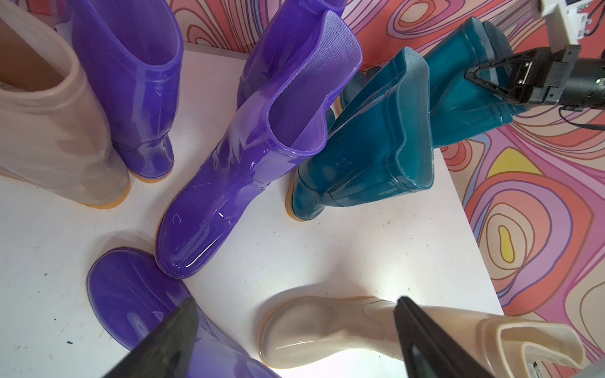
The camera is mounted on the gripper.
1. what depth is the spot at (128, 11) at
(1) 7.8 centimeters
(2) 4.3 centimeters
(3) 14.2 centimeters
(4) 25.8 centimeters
3
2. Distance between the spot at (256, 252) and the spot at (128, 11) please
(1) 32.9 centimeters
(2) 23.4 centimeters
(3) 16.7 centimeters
1
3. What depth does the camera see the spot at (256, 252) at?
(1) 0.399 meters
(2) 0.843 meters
1
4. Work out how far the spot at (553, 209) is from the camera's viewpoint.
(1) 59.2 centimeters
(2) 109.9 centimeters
1
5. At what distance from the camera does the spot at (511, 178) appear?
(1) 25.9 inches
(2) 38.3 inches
1
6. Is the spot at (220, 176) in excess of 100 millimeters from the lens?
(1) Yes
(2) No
1
